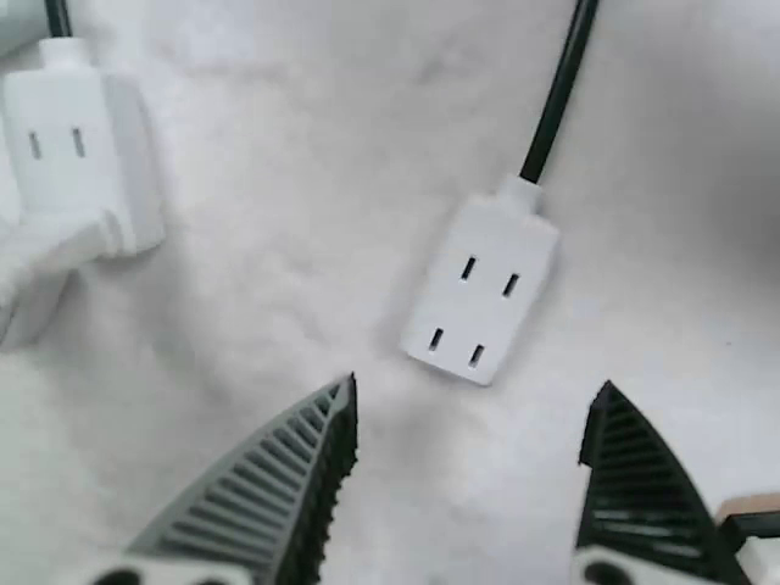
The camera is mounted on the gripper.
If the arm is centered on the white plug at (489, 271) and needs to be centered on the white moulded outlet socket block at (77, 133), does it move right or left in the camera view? Left.
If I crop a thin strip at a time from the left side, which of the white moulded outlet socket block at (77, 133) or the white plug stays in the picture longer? The white plug.
